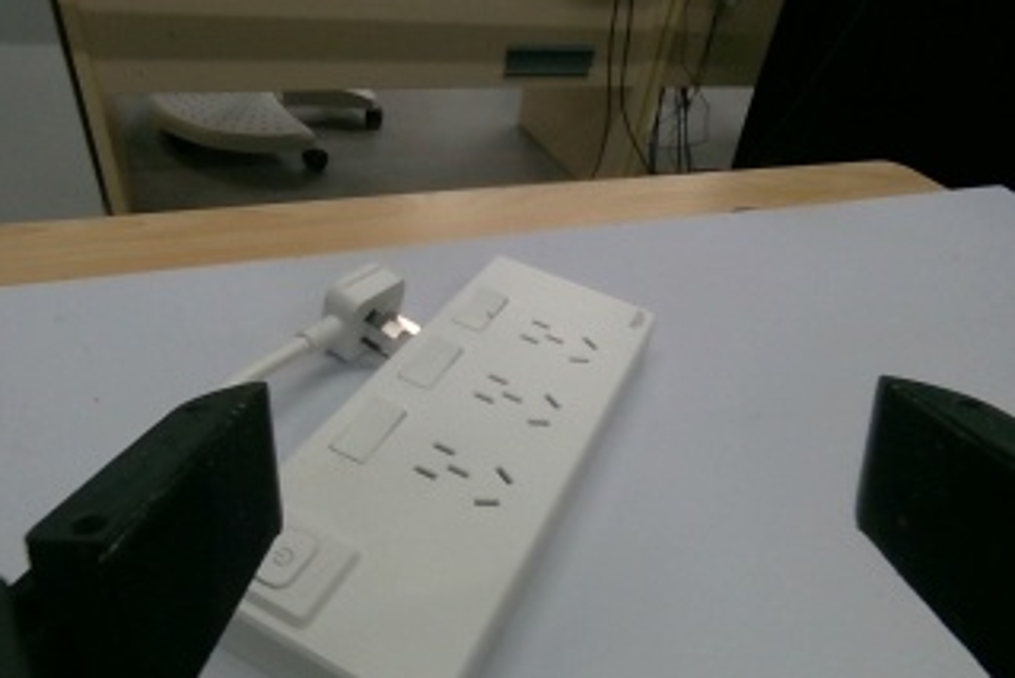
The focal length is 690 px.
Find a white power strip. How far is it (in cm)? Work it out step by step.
Position in the image: (424, 479)
Edges: (323, 429), (541, 540)
Size in pixels = √((541 − 323)² + (540 − 429)²) = 245 px
True size ≈ 8.4 cm
Depth = focal length × true size ÷ size in pixels = 690 × 8.4 ÷ 245 = 23.7 cm
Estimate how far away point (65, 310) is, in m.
0.308
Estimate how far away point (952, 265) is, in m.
0.465
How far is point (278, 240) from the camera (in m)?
0.412
